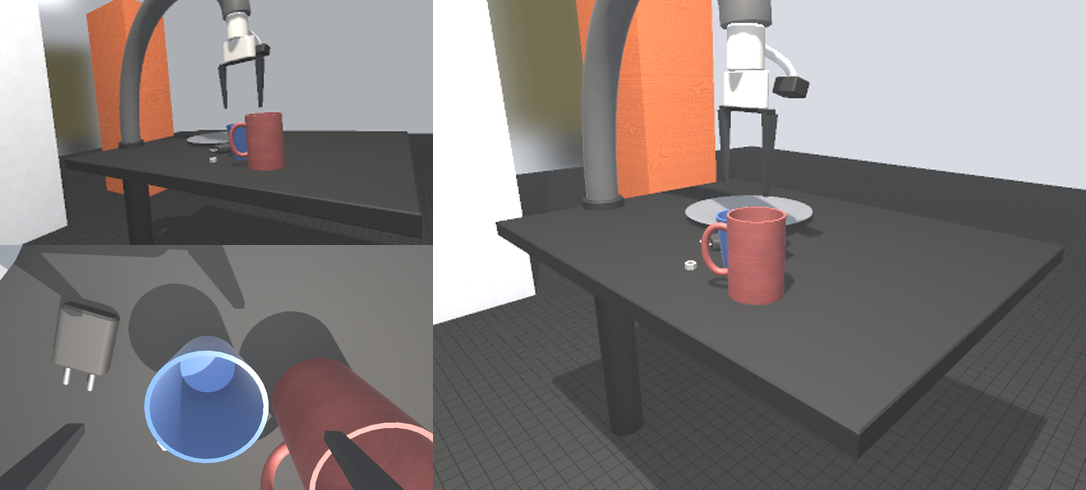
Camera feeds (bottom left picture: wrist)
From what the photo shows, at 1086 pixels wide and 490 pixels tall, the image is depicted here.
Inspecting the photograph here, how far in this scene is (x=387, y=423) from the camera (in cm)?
15.8

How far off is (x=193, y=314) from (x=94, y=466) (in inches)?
6.55

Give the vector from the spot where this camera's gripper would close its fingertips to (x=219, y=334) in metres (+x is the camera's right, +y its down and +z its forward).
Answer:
(0.007, -0.055, 0.108)

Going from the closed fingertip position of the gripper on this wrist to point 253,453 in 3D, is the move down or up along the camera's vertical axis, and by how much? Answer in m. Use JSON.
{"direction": "down", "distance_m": 0.049}

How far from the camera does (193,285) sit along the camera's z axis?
0.241m

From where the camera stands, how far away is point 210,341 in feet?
0.711

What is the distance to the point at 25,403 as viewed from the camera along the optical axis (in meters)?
0.269

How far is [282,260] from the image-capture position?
23.6 cm

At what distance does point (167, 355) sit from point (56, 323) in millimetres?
89

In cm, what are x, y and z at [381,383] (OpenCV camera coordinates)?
(13.9, 1.4, 27.0)

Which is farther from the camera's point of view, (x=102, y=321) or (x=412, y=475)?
(x=102, y=321)

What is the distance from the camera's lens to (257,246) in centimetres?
23.2

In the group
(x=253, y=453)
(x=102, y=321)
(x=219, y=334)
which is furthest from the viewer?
(x=253, y=453)

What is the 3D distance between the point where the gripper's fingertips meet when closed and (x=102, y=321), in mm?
129

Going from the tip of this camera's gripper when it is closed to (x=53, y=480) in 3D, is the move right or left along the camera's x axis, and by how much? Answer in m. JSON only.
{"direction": "left", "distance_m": 0.146}

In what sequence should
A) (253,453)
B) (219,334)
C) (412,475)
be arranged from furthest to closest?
(253,453) → (219,334) → (412,475)

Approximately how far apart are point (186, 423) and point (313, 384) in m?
0.092

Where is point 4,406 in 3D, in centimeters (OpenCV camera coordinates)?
(-17.9, 3.3, 27.0)

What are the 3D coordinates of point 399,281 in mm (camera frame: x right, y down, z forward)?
(139, -65, 242)

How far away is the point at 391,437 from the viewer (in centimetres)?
22.1

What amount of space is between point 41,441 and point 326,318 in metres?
0.264

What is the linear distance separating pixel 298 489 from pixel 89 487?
0.646 ft

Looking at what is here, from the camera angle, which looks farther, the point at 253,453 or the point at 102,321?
the point at 253,453

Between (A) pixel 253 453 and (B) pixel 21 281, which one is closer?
(B) pixel 21 281

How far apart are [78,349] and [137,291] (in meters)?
0.061

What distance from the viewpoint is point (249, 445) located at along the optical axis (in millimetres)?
192

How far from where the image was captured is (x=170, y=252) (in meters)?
0.233
